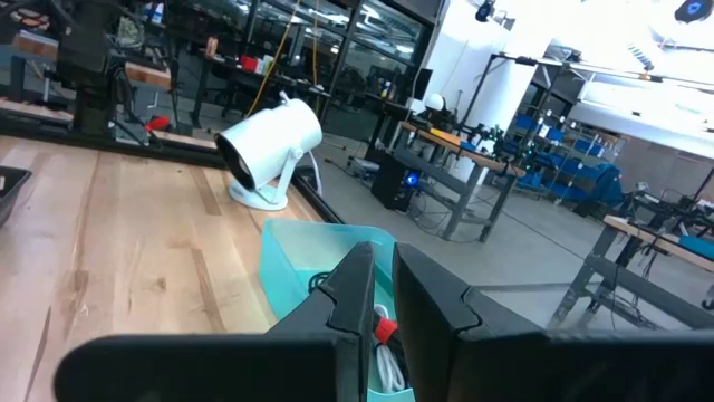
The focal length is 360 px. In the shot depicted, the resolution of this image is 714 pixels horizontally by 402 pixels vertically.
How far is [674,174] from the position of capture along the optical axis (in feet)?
15.518

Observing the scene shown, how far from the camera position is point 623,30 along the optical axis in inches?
179.58

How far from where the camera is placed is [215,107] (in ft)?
13.296

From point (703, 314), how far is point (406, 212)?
2.323 meters

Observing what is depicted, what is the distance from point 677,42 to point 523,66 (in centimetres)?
188.8

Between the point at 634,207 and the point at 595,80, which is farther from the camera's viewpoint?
the point at 595,80

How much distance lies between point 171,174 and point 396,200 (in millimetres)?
3136

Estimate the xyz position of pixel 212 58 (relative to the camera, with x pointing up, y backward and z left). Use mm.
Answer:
(1381, -3555, 1403)

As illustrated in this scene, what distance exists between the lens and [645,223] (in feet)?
8.826

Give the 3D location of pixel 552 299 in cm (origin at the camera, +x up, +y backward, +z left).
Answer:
(-84.0, -300.6, -165.0)

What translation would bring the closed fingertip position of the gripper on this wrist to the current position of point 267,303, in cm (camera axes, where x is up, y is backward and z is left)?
(-9.4, -28.4, 10.6)

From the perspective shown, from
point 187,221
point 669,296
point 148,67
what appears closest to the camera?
point 187,221

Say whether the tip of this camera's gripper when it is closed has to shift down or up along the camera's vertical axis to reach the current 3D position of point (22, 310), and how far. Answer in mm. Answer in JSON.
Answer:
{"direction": "down", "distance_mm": 69}

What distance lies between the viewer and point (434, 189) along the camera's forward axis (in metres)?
3.750

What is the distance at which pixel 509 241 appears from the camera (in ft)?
13.393

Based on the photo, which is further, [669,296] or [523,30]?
[523,30]

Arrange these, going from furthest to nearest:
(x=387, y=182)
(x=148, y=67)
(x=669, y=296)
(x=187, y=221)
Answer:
(x=387, y=182) → (x=669, y=296) → (x=148, y=67) → (x=187, y=221)

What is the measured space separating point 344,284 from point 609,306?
3303 millimetres

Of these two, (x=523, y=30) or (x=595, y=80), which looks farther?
(x=595, y=80)

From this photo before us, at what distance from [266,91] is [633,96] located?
16.035 feet

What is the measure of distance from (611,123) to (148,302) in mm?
6215

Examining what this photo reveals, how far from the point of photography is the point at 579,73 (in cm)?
509.3

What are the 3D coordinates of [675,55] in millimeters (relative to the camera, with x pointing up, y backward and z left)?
(1793, -4485, -4004)

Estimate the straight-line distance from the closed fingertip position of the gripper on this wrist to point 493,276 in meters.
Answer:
3.210

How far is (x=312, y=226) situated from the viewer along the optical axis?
478 mm

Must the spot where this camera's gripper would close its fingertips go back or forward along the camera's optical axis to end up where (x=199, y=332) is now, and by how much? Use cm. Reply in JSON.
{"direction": "forward", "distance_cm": 21.4}

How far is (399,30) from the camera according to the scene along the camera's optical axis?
4569mm
